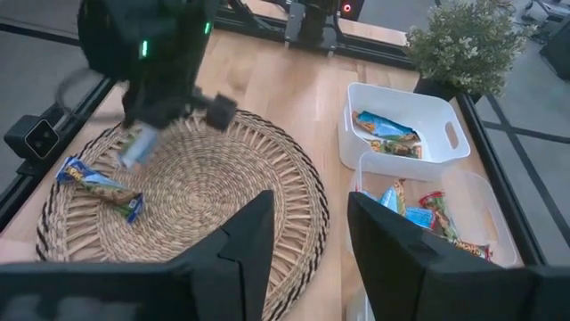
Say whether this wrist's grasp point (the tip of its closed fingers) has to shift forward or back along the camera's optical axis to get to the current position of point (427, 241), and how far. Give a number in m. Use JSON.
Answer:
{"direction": "back", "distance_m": 0.042}

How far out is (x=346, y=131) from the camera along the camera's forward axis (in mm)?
472

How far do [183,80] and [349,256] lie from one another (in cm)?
31.2

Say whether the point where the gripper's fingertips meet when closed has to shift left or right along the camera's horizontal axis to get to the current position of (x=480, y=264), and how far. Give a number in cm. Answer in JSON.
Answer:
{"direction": "right", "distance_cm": 2.9}

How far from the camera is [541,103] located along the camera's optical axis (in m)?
2.461

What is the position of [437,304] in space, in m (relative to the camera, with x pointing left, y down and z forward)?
(-0.029, 0.028, 0.054)

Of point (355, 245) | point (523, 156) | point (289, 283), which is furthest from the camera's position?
point (523, 156)

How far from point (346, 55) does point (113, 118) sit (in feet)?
1.747

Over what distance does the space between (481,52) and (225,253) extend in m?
0.575

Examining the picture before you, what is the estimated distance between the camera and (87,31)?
25.3 centimetres

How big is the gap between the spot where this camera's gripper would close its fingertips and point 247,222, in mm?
38

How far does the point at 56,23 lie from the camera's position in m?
1.944

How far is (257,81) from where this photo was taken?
59.5 centimetres

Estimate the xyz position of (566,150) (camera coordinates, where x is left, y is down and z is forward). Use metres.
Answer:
(-2.092, -0.064, 2.108)

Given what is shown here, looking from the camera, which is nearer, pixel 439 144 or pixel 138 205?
pixel 138 205

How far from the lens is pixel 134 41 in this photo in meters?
0.243

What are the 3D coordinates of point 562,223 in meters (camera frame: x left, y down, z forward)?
(-1.620, 0.374, 1.659)

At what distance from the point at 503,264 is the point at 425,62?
35.7 centimetres

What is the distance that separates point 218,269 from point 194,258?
0.016m

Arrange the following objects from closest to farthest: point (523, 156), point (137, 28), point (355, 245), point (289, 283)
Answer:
1. point (355, 245)
2. point (137, 28)
3. point (289, 283)
4. point (523, 156)

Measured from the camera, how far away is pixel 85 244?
34.5 cm

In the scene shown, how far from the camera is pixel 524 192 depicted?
1.765 m

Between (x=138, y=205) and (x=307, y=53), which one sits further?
(x=307, y=53)

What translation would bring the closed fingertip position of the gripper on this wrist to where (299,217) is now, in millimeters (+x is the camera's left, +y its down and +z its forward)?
(-13, 66, 309)

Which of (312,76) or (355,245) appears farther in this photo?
(312,76)

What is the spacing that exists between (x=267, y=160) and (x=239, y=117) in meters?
0.101

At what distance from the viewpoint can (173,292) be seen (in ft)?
0.114
